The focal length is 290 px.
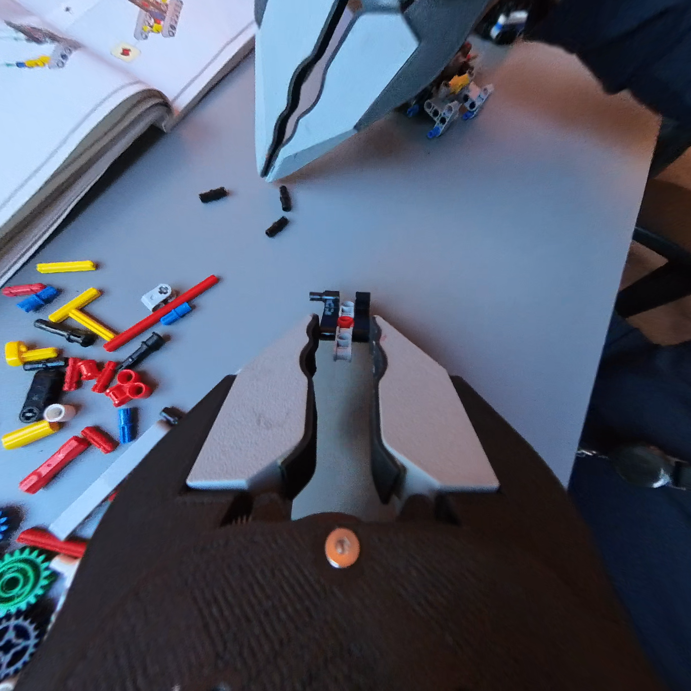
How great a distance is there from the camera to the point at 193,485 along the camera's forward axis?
0.063 metres

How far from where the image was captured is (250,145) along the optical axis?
195 millimetres

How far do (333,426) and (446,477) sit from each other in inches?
3.93

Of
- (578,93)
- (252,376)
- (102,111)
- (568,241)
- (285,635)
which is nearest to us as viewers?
(285,635)

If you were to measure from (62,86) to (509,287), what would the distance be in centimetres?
28.6

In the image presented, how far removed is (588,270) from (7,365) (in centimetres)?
37.1

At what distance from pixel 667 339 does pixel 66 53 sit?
1770mm

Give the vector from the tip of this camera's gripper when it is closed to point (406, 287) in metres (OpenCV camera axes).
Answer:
(0.041, -0.024, 0.040)

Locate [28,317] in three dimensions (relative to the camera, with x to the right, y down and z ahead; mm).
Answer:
(-154, -14, 141)

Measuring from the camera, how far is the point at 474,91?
0.766 ft

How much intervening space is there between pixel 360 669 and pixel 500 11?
0.450 metres

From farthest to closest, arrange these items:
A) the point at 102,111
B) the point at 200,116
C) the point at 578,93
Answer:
the point at 578,93 > the point at 200,116 > the point at 102,111

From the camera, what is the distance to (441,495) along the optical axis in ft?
0.206

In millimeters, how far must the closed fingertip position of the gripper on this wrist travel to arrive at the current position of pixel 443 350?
74

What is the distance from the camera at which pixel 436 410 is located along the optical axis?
0.268 ft

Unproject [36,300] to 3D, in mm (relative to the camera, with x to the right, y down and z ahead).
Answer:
(-148, -21, 139)

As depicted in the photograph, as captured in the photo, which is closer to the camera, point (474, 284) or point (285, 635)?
point (285, 635)

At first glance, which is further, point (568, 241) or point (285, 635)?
point (568, 241)

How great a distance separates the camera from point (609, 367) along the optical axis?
284 millimetres

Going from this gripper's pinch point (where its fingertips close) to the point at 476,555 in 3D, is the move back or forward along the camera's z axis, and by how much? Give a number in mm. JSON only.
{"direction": "back", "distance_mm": 103}

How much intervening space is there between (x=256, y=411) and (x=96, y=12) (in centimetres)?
29.1

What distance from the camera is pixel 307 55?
132 millimetres

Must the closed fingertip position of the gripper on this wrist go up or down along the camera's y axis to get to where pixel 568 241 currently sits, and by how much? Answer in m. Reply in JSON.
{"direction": "up", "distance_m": 0.070}

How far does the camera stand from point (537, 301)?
21.3 cm

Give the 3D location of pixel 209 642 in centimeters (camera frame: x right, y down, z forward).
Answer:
(-1.9, 4.1, 4.0)

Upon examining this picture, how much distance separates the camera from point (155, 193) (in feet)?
0.560
